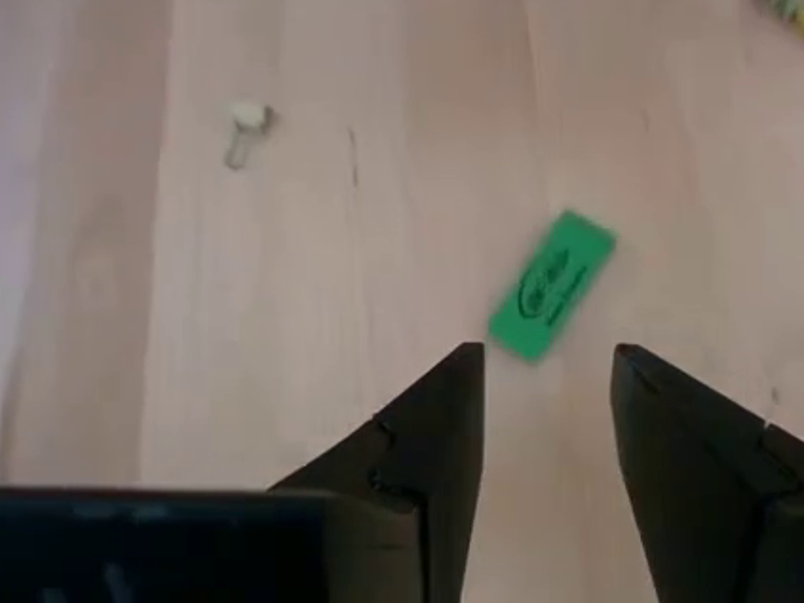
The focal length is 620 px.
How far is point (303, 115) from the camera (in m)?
0.23
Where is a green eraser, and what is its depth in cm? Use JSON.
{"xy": [550, 286], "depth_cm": 19.4}
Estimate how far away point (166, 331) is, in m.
0.21
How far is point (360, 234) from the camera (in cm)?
21.0
